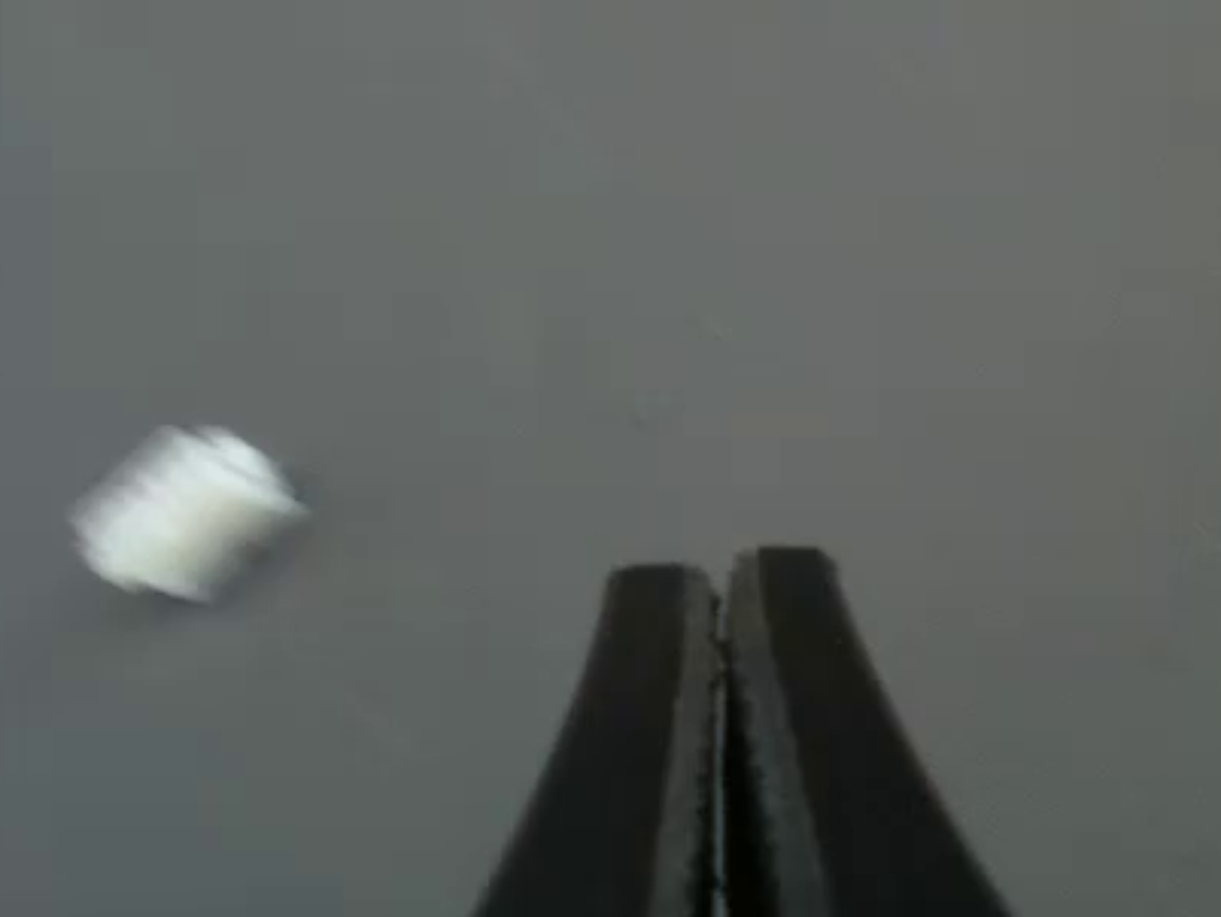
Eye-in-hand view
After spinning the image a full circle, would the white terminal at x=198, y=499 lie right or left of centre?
Left
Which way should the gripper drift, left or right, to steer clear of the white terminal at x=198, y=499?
Right
